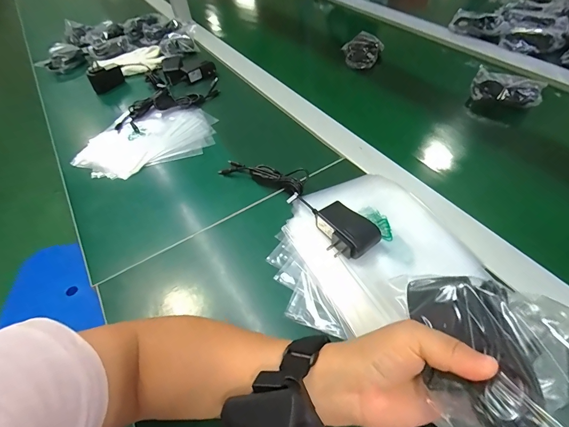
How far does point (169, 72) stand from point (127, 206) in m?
0.379

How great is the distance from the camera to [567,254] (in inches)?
26.48

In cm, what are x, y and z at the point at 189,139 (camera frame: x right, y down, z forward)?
(-17.3, -13.5, 60.1)

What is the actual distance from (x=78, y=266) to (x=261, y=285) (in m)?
0.570

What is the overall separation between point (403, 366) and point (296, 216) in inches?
10.30

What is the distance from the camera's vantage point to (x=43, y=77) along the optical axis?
0.782 m

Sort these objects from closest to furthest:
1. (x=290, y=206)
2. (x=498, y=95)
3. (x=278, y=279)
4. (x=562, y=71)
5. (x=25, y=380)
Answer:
(x=25, y=380)
(x=278, y=279)
(x=290, y=206)
(x=498, y=95)
(x=562, y=71)

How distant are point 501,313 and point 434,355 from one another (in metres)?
0.051

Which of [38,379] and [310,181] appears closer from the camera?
[38,379]

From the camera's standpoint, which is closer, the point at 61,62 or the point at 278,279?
the point at 278,279

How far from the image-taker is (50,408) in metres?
0.191

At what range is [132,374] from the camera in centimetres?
26.9

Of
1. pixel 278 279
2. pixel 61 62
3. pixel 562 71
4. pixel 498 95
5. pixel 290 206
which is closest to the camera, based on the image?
pixel 278 279

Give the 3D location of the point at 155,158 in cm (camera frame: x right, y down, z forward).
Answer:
(-22.2, -9.4, 56.9)

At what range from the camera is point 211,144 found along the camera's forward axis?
0.590 m

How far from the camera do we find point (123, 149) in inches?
23.17

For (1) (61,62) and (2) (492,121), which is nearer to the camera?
(2) (492,121)

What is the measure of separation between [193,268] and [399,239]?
0.843 ft

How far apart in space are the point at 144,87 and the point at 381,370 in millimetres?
749

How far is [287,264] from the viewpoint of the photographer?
409 mm

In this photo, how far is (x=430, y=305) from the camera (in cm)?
23.3

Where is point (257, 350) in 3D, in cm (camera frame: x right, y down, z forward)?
(-2.2, 11.5, 27.7)

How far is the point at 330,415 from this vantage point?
23.4 cm
